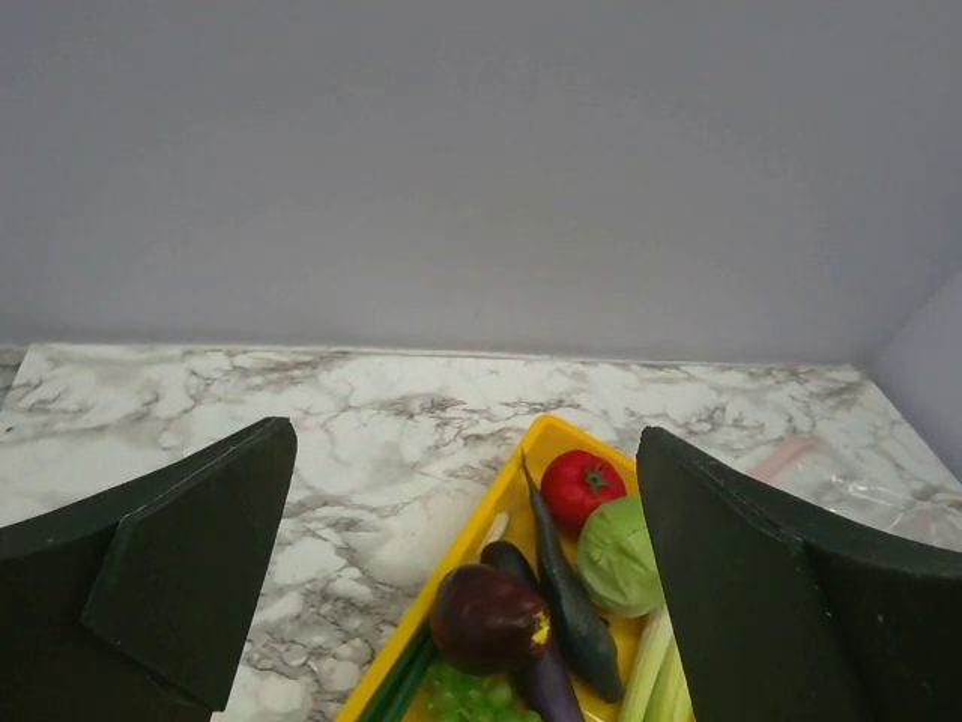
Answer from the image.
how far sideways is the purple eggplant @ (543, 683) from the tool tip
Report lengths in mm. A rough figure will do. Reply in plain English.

Centering the tool tip on the purple eggplant @ (543, 683) calls for a sideways translation of 49 millimetres right.

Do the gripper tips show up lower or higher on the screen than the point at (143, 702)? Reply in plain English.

The gripper tips are higher in the 2D image.

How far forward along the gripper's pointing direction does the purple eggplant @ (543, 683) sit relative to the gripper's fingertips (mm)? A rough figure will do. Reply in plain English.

Counting only the direction the gripper points, the purple eggplant @ (543, 683) is ahead of the jaw tips by 17 millimetres.

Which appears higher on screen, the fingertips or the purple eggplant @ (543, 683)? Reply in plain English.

The fingertips are higher in the frame.

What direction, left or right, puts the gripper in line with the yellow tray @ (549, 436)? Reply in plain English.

To center on the yellow tray, the arm must translate right.

